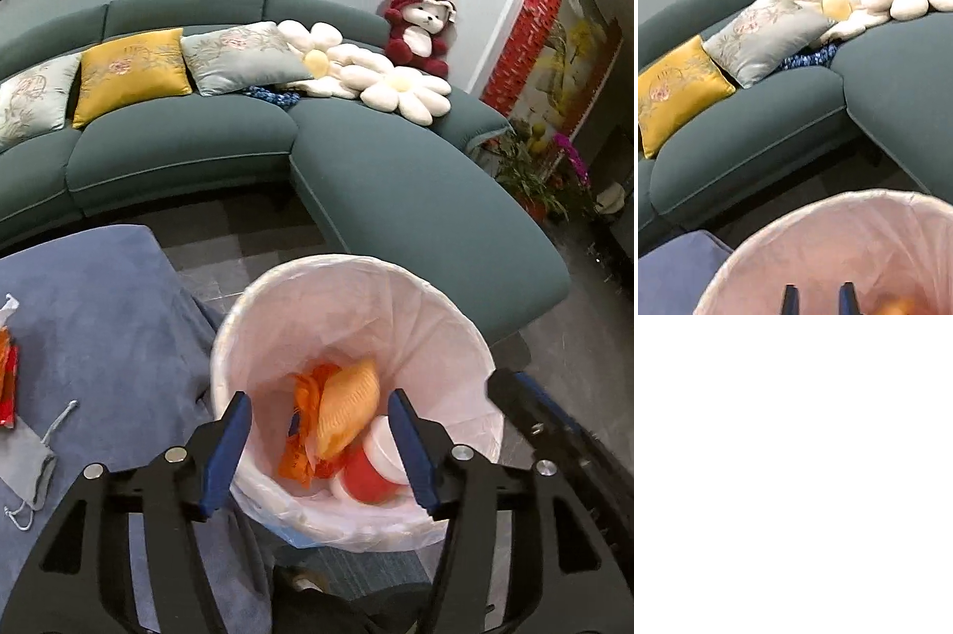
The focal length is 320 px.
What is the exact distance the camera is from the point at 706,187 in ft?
3.122

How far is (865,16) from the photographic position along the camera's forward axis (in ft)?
4.047

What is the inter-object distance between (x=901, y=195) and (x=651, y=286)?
411mm

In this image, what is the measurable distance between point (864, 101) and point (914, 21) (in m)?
0.505

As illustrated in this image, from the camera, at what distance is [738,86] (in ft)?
3.934

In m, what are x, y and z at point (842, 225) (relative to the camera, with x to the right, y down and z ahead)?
(0.044, 0.063, 0.296)

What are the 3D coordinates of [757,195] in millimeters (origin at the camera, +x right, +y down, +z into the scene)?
(-152, 150, 1292)

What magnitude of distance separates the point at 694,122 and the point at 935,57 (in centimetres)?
81.5

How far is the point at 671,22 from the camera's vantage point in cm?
136.7

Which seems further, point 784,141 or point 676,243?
point 784,141

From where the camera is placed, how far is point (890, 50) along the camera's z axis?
0.889 m

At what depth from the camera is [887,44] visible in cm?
94.1

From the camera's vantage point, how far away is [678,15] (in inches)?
53.73

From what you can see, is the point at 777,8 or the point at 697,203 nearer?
the point at 697,203

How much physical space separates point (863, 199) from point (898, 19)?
3.503 ft

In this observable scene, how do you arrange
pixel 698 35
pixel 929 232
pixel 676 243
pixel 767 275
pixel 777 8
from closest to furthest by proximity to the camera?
pixel 929 232
pixel 767 275
pixel 676 243
pixel 777 8
pixel 698 35

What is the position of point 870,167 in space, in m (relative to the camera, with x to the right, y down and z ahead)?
(0.272, 0.033, 1.154)

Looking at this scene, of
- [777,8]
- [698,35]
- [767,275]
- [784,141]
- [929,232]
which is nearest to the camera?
[929,232]

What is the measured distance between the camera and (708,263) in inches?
17.19

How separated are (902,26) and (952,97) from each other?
56.0 cm

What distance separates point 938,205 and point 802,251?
139mm

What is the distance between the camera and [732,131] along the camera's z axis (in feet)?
3.176

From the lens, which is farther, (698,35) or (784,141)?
(698,35)
